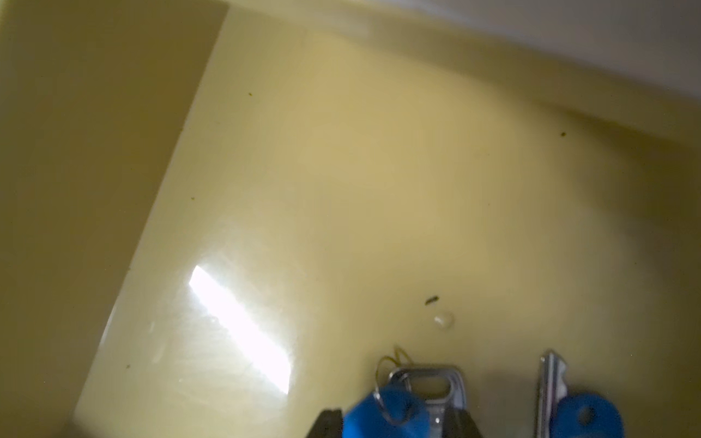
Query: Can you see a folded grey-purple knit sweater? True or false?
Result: False
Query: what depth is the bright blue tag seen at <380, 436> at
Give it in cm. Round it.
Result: 11 cm
